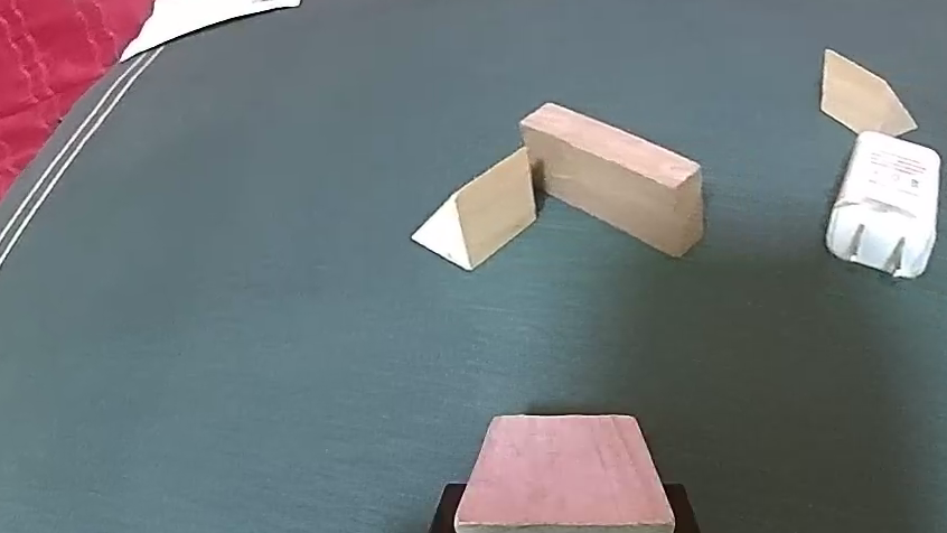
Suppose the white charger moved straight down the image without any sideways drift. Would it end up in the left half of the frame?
no

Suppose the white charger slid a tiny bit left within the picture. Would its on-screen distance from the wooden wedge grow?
no

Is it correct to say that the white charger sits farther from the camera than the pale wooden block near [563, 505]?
yes

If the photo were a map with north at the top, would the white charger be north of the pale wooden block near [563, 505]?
yes

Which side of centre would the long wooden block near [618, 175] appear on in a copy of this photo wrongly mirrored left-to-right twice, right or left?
right

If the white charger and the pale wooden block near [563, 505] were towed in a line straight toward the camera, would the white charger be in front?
no

